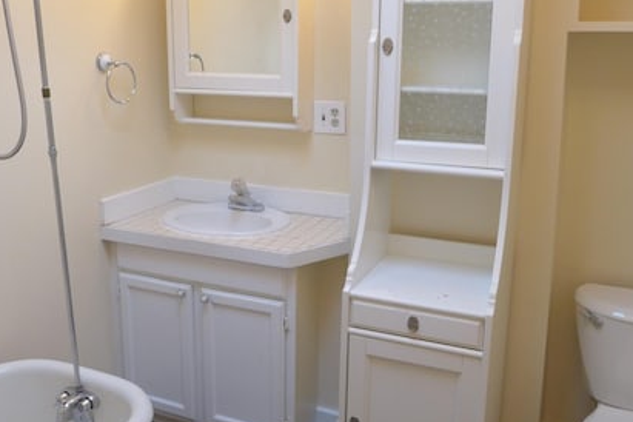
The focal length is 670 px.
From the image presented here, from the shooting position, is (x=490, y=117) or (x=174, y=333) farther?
(x=174, y=333)

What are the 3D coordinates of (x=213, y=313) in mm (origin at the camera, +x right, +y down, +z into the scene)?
(-383, 378, 2484)

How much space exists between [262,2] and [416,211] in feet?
3.21

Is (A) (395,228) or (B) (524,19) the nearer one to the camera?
(B) (524,19)

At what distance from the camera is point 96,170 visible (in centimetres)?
248

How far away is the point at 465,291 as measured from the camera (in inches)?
81.4

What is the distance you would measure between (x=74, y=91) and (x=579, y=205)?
1.82m

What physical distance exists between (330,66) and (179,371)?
1303 mm

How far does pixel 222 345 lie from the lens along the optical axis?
2506mm

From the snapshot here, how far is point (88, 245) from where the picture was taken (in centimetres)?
249

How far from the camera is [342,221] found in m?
2.62

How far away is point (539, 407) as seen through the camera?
7.70 ft

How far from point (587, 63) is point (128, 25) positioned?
5.52 feet

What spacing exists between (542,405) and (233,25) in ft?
6.04

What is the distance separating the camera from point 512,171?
197 cm

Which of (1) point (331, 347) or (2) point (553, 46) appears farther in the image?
(1) point (331, 347)

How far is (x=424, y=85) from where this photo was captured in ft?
6.79

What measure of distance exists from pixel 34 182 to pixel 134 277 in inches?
22.5

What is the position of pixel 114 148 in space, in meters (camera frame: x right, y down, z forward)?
(-0.79, -0.24, 2.57)

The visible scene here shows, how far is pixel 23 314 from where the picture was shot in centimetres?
222

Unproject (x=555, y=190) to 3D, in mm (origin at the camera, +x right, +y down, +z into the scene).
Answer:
(747, -67, 2151)
